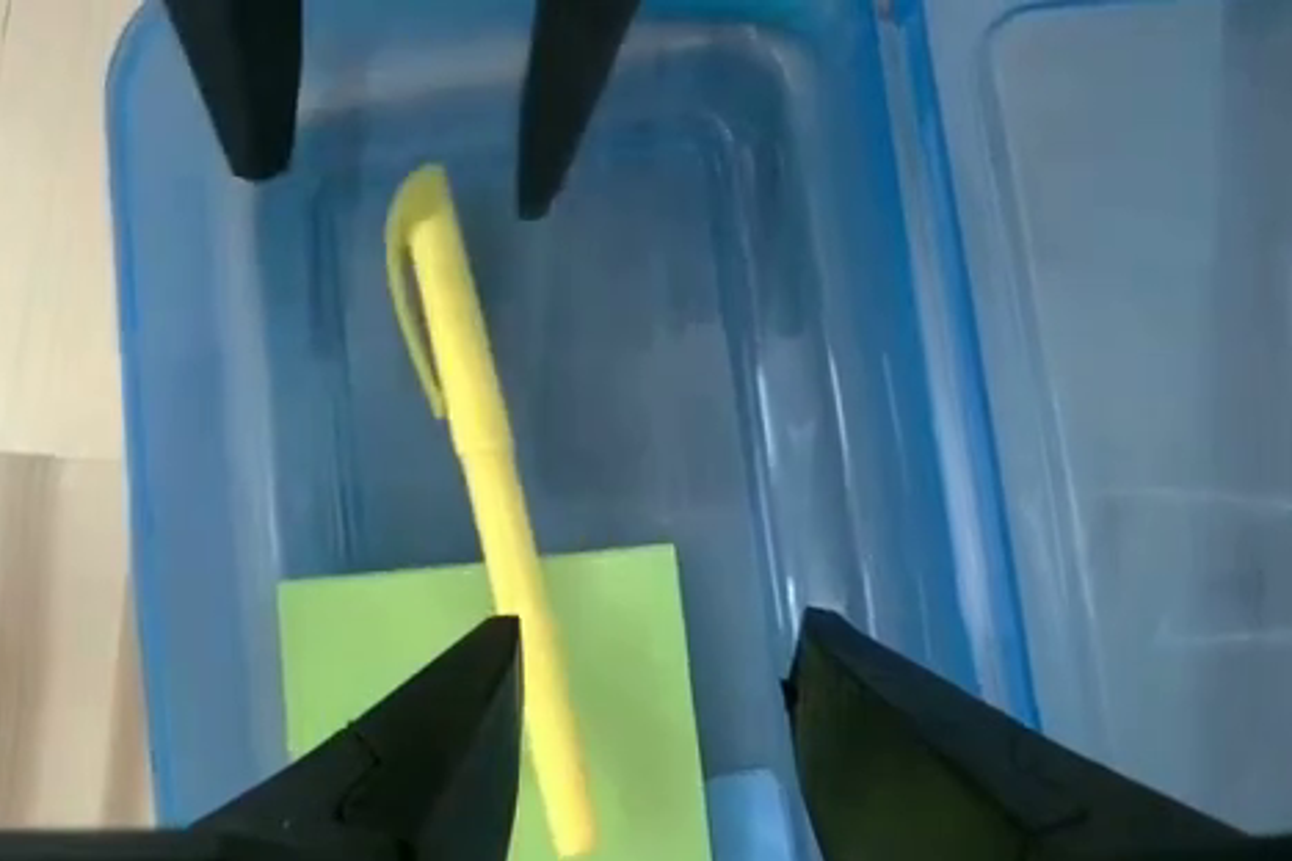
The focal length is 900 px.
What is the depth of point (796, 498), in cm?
18.2
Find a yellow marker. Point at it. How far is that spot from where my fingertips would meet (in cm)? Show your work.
Where the fingertips would meet: pixel (658, 655), depth ≈ 10.9 cm
Yellow marker: pixel (426, 238), depth ≈ 17.4 cm
Ahead = object depth - fingertip depth = 17.4 - 10.9 = 6.5 cm
Right of the fingertips ≈ -3.9 cm
Down from the fingertips ≈ -7.0 cm
Total distance = √(ahead² + right² + down²) = √(6.5² + (-3.9)² + (-7.0)²) = 10.3 cm
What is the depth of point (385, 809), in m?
0.061
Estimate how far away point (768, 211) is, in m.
0.188
